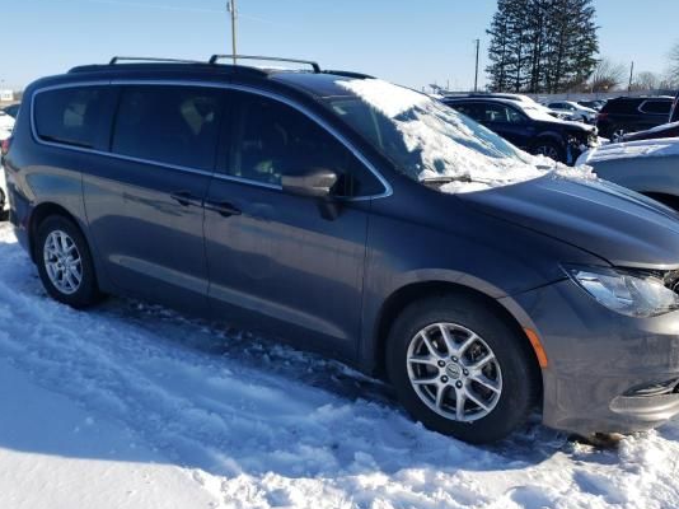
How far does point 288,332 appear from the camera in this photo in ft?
11.1

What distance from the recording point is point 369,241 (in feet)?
9.81

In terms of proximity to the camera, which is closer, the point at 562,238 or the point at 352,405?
the point at 562,238

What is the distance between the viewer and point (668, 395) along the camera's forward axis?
8.92 ft

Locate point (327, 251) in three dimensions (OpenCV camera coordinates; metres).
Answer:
(-0.06, -0.02, 3.12)

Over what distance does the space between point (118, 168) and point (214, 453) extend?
85.2 inches

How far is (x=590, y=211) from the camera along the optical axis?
3001mm

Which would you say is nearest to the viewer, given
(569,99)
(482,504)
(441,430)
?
(482,504)

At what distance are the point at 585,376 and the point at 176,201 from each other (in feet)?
8.17

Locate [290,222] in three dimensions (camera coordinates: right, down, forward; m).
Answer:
(-0.26, -0.17, 3.22)

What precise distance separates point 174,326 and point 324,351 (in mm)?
1432

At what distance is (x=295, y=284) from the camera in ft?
10.7

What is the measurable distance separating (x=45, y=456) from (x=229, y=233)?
145 cm

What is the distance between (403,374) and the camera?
3.01 meters

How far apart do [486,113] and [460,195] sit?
12.9 m

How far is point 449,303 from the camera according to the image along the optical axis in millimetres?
2804

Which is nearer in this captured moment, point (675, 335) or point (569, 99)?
point (675, 335)

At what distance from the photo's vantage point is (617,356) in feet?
8.36

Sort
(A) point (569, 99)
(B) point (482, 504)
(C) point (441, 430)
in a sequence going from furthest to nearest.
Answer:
(A) point (569, 99), (C) point (441, 430), (B) point (482, 504)

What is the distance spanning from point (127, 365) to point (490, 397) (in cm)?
212

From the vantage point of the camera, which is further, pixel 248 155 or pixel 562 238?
pixel 248 155

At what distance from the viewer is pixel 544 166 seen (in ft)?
12.9

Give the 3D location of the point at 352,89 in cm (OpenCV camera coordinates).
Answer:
(8, -99, 361)
